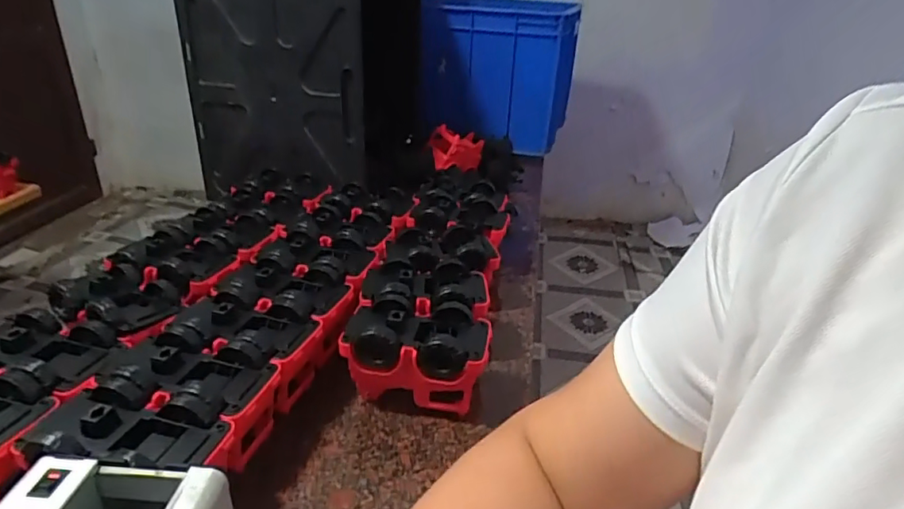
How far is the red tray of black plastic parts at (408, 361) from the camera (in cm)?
65.5
